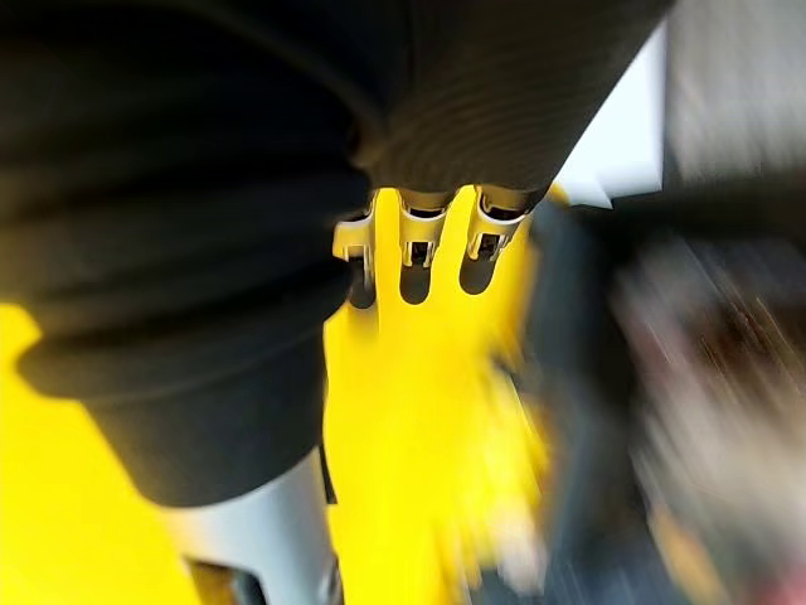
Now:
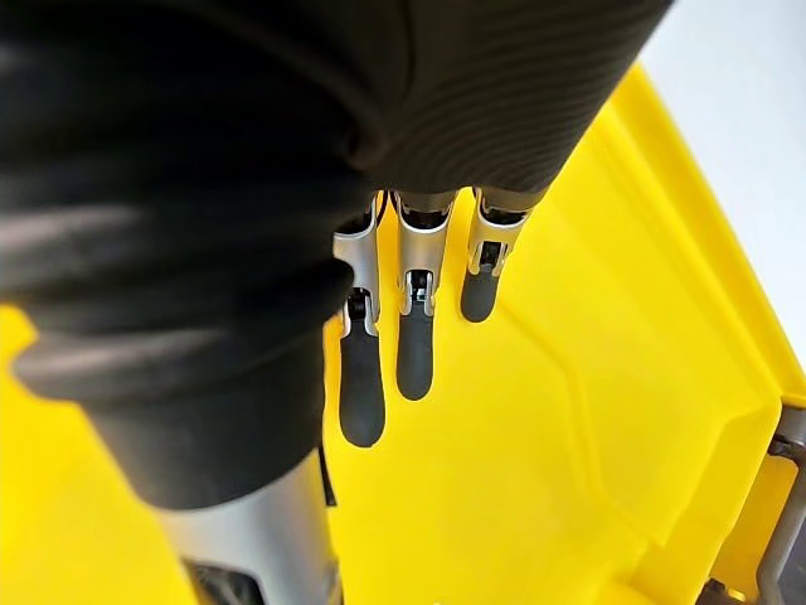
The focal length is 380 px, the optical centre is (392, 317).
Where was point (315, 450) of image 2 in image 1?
on the gripper
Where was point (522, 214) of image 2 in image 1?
on the gripper
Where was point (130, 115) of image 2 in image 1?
on the gripper
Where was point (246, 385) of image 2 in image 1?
on the gripper
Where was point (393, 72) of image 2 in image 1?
on the gripper
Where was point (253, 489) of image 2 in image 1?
on the gripper
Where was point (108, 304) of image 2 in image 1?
on the gripper
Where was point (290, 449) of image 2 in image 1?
on the gripper
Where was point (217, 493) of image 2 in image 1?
on the gripper
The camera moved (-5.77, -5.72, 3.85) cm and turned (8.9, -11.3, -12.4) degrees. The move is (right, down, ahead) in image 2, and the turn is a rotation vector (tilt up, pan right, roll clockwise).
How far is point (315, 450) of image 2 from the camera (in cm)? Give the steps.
Same point in image 1: it moves with the camera, so can't triangulate
Depth by eye ≈ 7.3 cm
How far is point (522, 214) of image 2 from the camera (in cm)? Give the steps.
Same point in image 1: it moves with the camera, so can't triangulate
Depth by eye ≈ 12.1 cm
